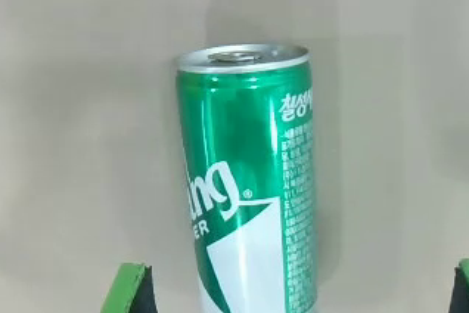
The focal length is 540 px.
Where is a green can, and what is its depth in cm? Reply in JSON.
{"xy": [247, 210], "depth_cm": 19.3}
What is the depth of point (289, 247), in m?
0.201
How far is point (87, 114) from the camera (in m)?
0.237
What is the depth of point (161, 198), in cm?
24.6
